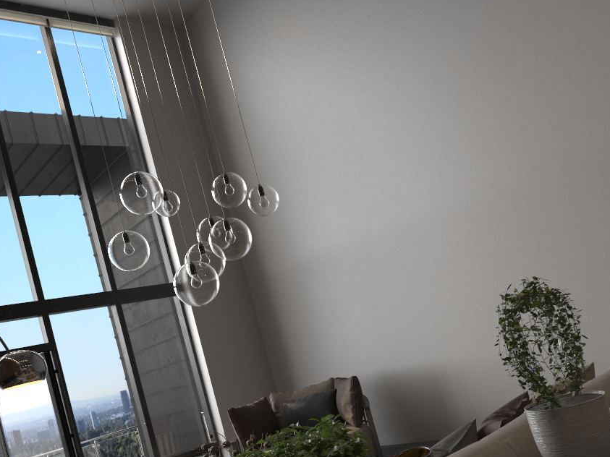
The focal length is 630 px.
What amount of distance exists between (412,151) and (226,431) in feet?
12.9

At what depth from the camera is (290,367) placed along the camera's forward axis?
793cm

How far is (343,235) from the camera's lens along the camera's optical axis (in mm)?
7159

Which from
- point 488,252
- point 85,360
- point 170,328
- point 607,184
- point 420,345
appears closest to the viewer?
point 607,184

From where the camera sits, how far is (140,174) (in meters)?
3.54

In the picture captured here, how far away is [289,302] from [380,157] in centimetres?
221

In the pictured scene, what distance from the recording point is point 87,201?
753cm

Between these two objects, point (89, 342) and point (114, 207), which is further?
point (114, 207)

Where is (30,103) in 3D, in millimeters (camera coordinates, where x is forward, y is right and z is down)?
(7578, -3166, -1427)

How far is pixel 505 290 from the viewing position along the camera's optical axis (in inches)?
227

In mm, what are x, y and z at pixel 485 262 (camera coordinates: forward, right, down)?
(5902, 1666, 322)

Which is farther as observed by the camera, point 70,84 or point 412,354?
point 70,84

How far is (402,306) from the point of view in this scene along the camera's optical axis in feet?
21.7

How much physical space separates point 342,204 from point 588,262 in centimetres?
275

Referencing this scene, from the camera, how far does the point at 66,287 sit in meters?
7.07

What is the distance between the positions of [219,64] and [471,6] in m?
3.67

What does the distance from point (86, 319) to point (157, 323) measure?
890 mm

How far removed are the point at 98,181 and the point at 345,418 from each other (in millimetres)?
4135

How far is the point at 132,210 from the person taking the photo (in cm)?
355

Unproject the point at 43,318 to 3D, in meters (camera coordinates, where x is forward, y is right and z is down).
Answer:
(6.67, -2.79, 0.96)

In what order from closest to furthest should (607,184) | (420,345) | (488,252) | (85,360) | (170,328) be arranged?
(607,184)
(488,252)
(420,345)
(85,360)
(170,328)

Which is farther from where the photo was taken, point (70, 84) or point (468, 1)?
point (70, 84)

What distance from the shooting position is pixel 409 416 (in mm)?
6591
